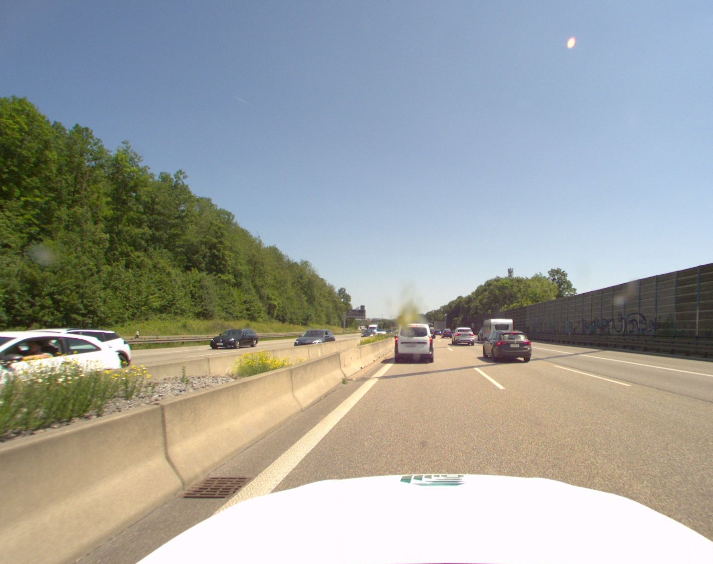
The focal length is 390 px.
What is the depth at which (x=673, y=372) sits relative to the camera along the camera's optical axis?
1123cm

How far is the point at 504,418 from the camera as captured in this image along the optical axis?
19.8 feet

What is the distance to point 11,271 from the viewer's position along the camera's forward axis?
32.5 meters

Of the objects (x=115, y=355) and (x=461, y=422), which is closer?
(x=461, y=422)

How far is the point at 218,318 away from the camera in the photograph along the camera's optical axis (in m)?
55.4

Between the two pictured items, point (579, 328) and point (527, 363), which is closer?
point (527, 363)

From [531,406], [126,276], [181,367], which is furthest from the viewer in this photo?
[126,276]

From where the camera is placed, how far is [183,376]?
7547 mm

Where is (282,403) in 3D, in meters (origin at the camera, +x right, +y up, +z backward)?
(-1.18, -2.05, -6.73)

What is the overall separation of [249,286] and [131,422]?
70.1 metres

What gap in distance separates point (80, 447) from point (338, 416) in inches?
162

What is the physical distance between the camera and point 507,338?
16133 mm

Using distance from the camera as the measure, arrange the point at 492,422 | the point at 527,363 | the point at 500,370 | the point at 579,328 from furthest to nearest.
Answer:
the point at 579,328, the point at 527,363, the point at 500,370, the point at 492,422

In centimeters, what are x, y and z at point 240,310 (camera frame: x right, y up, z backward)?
(-1720, -476, -6486)

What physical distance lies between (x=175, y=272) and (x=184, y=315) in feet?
18.3

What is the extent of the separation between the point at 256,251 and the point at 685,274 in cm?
7149

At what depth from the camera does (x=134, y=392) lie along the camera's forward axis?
18.4 feet

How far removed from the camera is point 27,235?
41.2 m

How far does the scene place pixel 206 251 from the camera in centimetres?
6291

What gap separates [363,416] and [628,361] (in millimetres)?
14905

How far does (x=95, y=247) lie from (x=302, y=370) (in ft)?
131

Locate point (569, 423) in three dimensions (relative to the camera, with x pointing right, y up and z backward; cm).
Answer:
(331, -215, -537)

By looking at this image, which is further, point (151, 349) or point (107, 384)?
point (151, 349)
